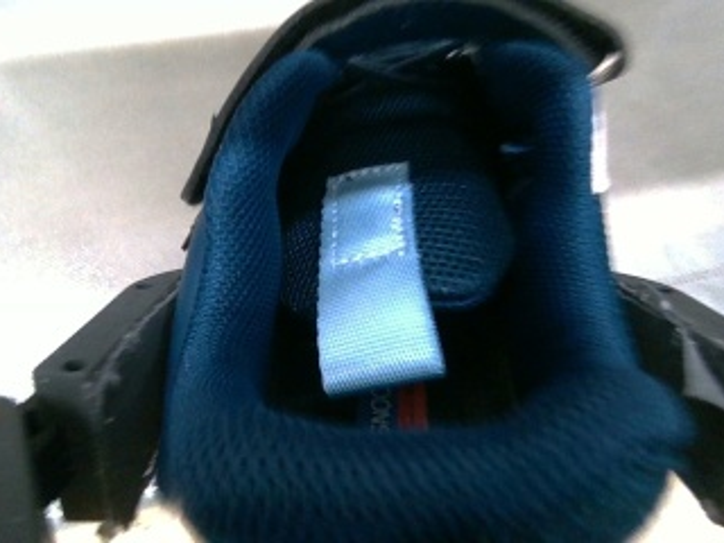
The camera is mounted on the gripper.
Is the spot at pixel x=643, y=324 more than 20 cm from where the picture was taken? no
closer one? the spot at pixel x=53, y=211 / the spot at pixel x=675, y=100 the spot at pixel x=53, y=211
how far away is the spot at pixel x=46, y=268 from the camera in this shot 16.7 cm
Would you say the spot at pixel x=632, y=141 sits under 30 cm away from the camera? yes
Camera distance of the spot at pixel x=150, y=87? 20.5 cm
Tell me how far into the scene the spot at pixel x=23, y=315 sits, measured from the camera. 15.9 cm
